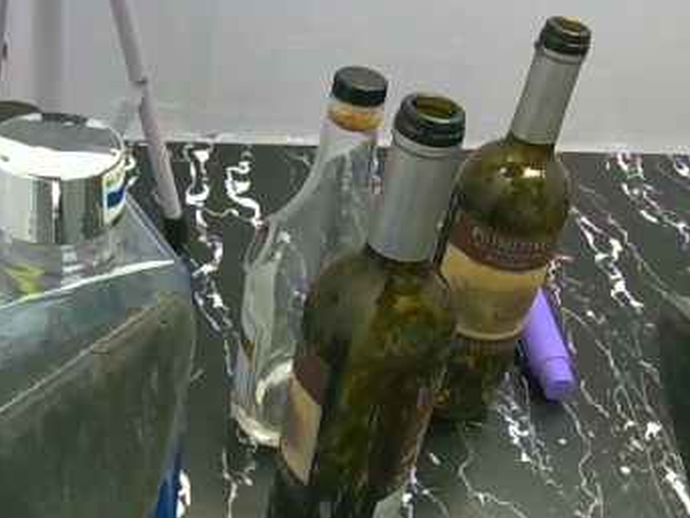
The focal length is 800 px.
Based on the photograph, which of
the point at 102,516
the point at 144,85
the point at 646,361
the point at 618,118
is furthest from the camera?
the point at 618,118

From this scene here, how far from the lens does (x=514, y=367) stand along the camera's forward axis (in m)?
0.631

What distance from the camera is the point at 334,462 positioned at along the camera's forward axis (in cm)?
39.6

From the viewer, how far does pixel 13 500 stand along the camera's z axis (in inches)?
3.59

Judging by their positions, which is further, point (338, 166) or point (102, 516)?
point (338, 166)

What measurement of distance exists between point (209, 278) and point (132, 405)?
1.768 ft

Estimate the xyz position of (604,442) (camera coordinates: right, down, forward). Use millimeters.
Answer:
(193, 137, 581)

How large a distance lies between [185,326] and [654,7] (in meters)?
0.861

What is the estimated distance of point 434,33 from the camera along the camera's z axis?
32.17 inches

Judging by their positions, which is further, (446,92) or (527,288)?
(446,92)

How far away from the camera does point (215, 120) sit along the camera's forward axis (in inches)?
32.42

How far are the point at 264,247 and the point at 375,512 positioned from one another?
0.523ft

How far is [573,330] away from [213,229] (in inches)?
12.84

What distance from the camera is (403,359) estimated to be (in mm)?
360

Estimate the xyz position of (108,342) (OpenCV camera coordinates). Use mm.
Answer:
(-33, 12, 117)

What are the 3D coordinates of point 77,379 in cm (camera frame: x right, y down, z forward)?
(-3.4, 1.5, 10.6)

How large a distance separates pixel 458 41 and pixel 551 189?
1.333 ft

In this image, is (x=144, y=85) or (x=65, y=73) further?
(x=65, y=73)

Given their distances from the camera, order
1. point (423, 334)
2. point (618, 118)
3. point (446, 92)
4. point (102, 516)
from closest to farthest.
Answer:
1. point (102, 516)
2. point (423, 334)
3. point (446, 92)
4. point (618, 118)

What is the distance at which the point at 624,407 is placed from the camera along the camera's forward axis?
0.614 metres

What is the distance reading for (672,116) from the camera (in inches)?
38.26

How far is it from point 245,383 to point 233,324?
0.120m

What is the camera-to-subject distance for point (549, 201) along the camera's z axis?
0.469m
